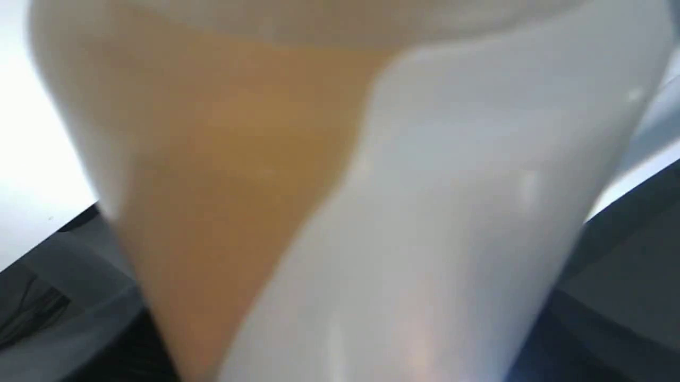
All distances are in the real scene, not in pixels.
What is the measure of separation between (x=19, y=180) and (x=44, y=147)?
1.24 inches

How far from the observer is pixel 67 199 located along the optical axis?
44.6cm

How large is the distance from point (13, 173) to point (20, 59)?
0.10 meters

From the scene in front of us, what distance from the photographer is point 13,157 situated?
35.0 cm

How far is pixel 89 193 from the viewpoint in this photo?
0.47 metres

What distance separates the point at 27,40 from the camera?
297mm

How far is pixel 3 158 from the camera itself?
344 millimetres

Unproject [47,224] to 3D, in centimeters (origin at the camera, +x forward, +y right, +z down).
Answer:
(44.4, -27.3, 4.2)

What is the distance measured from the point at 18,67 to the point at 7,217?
148mm

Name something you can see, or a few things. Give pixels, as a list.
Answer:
- bottle [340,186]

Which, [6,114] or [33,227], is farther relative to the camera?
[33,227]

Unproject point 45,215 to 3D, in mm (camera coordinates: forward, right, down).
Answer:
(432, -267, 32)

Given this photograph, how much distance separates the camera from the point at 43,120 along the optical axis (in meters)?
0.35

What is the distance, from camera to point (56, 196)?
0.43 m

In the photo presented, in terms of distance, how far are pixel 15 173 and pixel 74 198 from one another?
0.09m

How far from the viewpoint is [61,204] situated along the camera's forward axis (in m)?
0.44
